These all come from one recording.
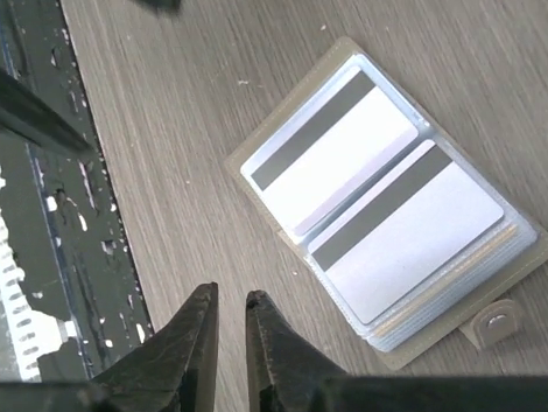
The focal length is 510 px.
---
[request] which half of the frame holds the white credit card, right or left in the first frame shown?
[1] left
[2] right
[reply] 2
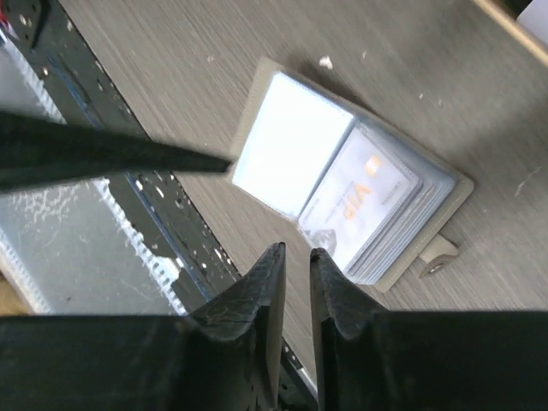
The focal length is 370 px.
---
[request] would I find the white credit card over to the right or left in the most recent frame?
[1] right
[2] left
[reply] 1
